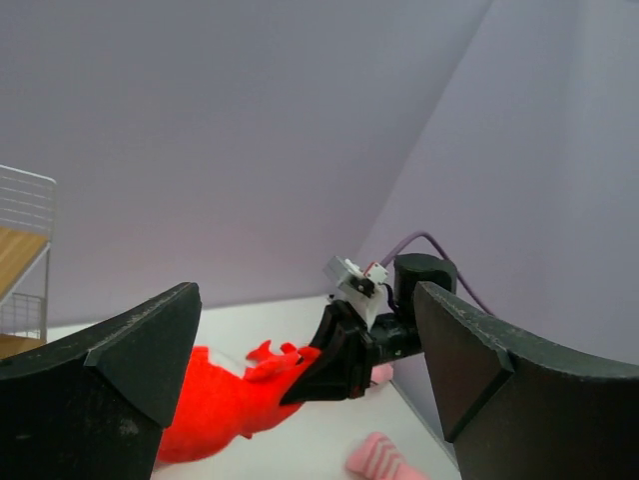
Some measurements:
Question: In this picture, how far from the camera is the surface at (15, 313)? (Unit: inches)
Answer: 20.3 inches

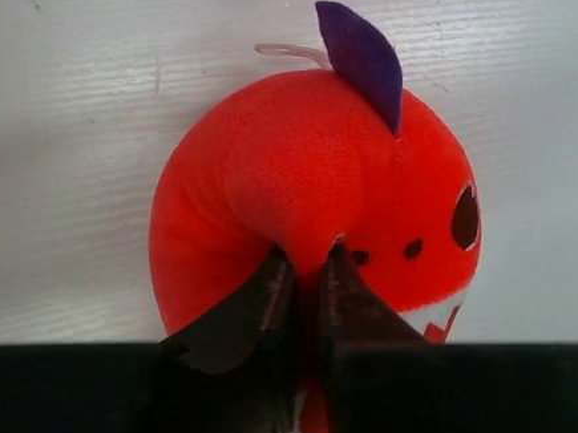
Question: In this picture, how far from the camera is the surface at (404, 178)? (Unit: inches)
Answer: 5.9 inches

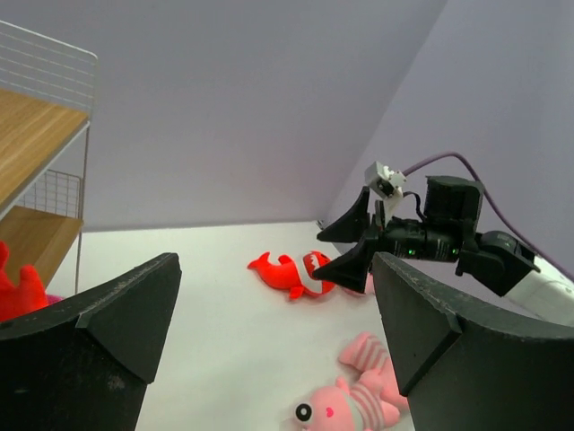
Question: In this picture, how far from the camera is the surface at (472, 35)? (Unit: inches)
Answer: 32.7 inches

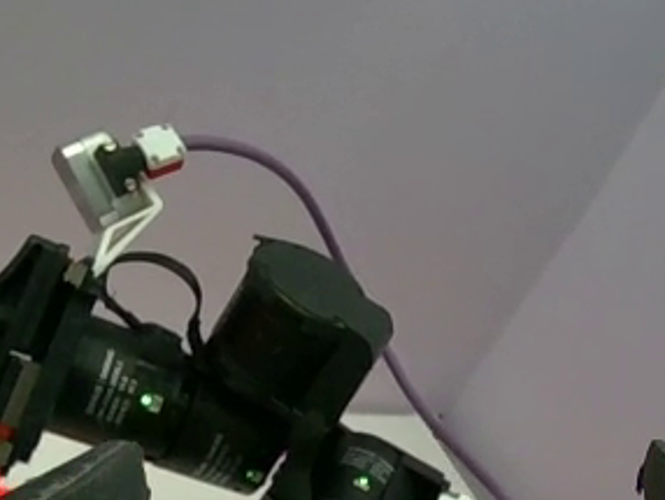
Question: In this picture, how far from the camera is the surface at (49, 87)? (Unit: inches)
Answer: 29.2 inches

